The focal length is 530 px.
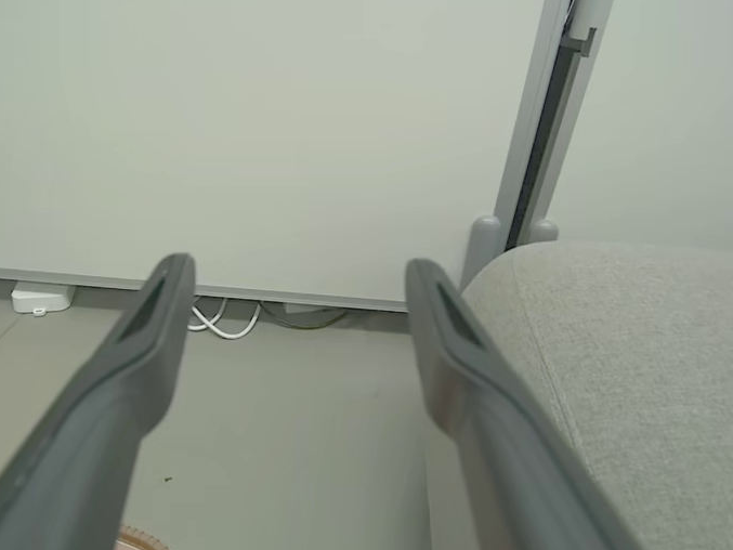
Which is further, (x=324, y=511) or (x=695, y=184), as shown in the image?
(x=695, y=184)

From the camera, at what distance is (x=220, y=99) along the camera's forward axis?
66.8 centimetres

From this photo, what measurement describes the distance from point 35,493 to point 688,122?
2.649 feet

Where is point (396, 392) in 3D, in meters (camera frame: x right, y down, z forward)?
(0.041, 0.171, 0.797)

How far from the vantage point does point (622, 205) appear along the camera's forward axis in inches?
30.19

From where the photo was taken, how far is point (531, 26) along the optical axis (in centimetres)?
63.4

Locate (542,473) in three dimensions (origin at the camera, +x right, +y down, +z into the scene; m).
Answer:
(0.021, 0.024, 0.067)

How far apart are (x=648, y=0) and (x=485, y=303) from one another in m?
0.431

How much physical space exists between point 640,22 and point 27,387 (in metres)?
0.927

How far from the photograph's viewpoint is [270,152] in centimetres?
70.9

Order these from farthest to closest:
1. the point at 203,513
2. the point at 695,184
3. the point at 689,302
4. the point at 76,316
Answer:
the point at 76,316 → the point at 695,184 → the point at 203,513 → the point at 689,302

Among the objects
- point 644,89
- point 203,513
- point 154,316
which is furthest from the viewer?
point 644,89

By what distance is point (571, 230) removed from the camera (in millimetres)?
784

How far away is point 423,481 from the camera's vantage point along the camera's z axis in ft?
2.214

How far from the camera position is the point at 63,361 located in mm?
763

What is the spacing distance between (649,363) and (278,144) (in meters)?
0.517

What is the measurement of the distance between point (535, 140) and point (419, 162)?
156 mm

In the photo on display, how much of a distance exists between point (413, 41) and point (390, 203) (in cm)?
21.8

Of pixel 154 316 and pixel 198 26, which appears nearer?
pixel 154 316

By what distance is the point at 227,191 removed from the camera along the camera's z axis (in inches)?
29.16

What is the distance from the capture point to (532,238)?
789 mm

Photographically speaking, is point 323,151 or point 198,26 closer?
point 198,26

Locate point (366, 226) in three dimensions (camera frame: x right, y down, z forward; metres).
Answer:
(-0.002, -0.071, 0.778)
